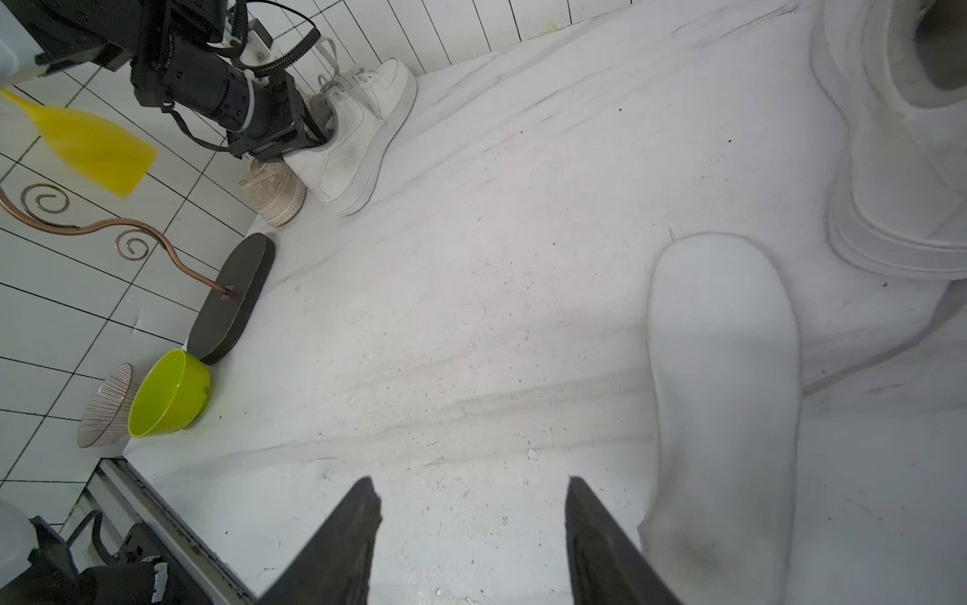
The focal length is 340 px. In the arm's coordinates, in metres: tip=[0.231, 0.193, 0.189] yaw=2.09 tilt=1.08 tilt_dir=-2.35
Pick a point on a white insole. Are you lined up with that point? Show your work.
White insole: pixel (723, 335)
Going straight down, the gripper lands at: (589, 514)
Gap right in the picture ≈ 0.109 m
Gap up in the picture ≈ 0.099 m
Picture right, in the arm's axes = (cos(yaw), sin(yaw)) = (cos(2.09), sin(2.09)) = (-0.496, 0.868)
Picture up, in the arm's axes = (-sin(yaw), cos(yaw)) = (-0.868, -0.496)
Move = gap right × picture right + gap up × picture up = 0.109 × (-0.496, 0.868) + 0.099 × (-0.868, -0.496) = (-0.140, 0.046) m
Goal = tip + move = (0.231, 0.193) + (-0.140, 0.046) = (0.091, 0.239) m
Distance to move = √((-0.140)² + 0.046²) = 0.147 m
Lined up (within 0.02 m)? 0.147 ≥ 0.02, so no
